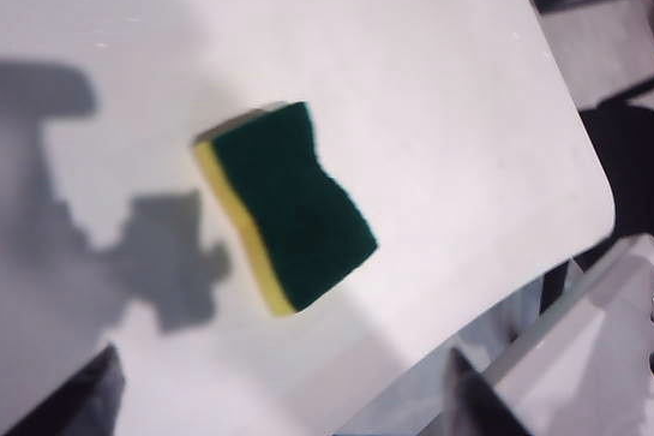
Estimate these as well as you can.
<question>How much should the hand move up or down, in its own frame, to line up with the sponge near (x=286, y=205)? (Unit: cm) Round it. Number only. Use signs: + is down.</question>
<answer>9</answer>
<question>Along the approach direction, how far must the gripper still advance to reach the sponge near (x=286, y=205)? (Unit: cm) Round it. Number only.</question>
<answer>18</answer>
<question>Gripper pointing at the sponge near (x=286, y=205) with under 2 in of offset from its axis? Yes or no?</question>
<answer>no</answer>
